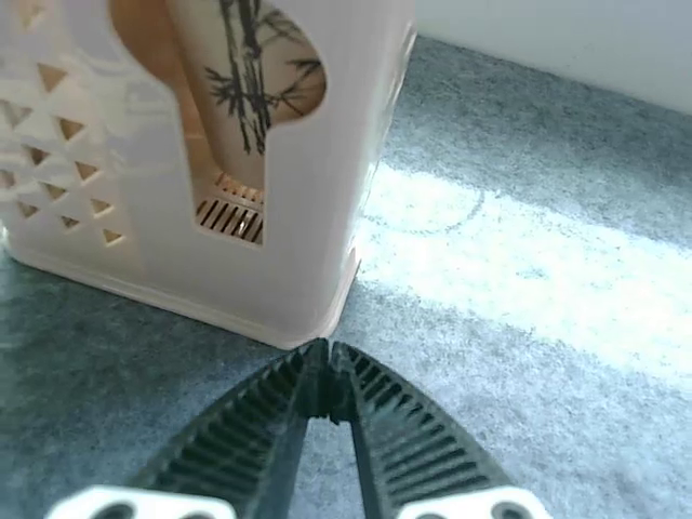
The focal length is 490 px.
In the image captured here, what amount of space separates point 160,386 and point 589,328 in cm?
18.5

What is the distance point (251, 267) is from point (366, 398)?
0.237 ft

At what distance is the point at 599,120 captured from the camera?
0.34 metres

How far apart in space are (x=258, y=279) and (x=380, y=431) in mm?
85

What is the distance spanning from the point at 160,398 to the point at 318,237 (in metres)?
0.09

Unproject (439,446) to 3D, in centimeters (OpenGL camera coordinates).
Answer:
(1.5, -3.4, -9.0)

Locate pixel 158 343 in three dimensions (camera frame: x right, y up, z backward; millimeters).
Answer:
(-75, -31, -184)

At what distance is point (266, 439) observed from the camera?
91 mm

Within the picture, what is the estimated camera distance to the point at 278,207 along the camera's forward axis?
0.13 meters

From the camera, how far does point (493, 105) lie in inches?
13.08

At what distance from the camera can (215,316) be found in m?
0.19

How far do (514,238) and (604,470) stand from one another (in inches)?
4.54

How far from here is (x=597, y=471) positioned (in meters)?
0.18

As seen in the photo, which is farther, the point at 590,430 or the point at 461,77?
the point at 461,77

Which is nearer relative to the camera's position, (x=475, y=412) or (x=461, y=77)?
(x=475, y=412)

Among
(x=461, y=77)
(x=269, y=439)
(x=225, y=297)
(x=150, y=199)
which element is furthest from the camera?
(x=461, y=77)

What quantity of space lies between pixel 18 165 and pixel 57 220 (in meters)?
0.02

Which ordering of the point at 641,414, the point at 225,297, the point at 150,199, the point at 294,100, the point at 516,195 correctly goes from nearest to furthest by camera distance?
the point at 294,100, the point at 150,199, the point at 225,297, the point at 641,414, the point at 516,195

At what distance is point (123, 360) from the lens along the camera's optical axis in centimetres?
17.7

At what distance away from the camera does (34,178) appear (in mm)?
156

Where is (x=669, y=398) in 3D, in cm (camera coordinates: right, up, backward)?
(13.3, -5.9, -20.9)

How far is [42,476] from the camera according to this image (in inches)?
5.90

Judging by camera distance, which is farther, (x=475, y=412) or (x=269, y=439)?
(x=475, y=412)
